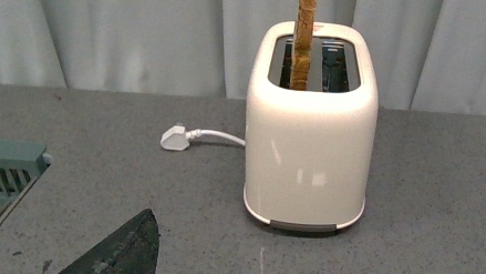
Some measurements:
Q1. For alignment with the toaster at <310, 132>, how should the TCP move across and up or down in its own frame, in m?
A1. Right by 0.001 metres, down by 0.124 metres.

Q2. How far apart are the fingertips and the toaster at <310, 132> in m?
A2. 0.304 metres.

